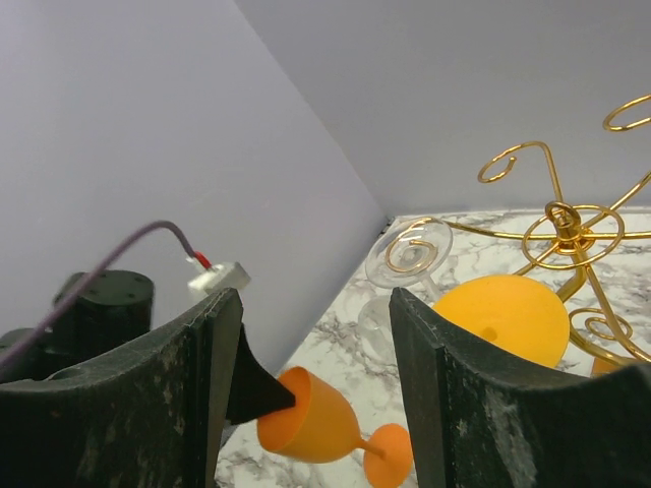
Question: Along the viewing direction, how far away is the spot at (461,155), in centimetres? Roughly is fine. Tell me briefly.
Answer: Somewhere near 77 centimeters.

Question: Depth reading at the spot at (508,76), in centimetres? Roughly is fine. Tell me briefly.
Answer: Depth: 60 centimeters.

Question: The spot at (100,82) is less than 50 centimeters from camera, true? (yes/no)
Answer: no

